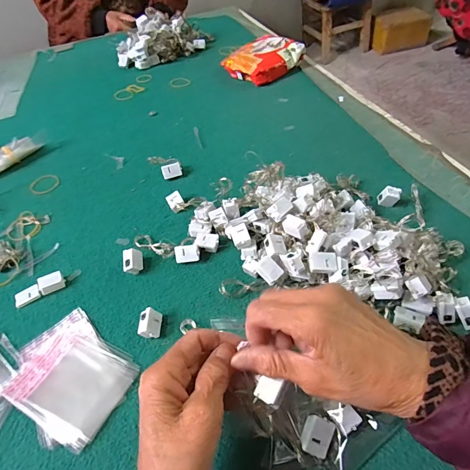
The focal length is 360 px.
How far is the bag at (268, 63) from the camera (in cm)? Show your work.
Edges: (233, 78), (299, 42)
Actual size ≈ 15.5 cm
Size in the image = √((299 - 233)² + (78 - 42)²) = 75 px
Depth = focal length · actual size / size in the image = 360 · 15.5 / 75 = 74.4 cm
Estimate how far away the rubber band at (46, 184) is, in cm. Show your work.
Edges: (30, 191), (59, 178)
Actual size ≈ 4.9 cm
Size in the image = √((59 - 30)² + (191 - 178)²) = 32 px
Depth = focal length · actual size / size in the image = 360 · 4.9 / 32 = 55.1 cm
